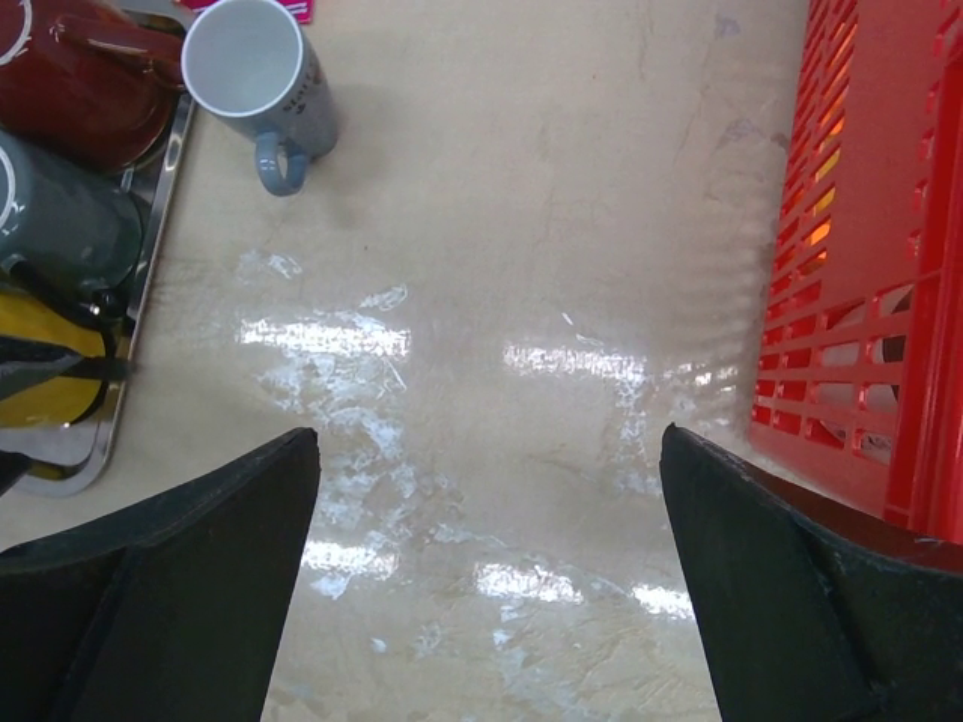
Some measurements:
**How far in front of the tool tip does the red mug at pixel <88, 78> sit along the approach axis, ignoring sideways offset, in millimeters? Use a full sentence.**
In the gripper's forward direction, the gap from the tips to the red mug at pixel <88, 78> measures 283 mm.

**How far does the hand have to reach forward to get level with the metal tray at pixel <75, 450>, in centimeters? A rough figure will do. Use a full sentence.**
Along the gripper's pointing direction, the metal tray at pixel <75, 450> lies ahead of the fingertips by 13 cm.

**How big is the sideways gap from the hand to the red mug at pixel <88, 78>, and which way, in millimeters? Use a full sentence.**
Measured sideways from the fingers, the position of the red mug at pixel <88, 78> is 247 mm left.

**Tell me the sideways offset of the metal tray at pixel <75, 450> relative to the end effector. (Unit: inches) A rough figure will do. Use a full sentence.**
The off-center distance of the metal tray at pixel <75, 450> from the gripper centerline is 11 in left.

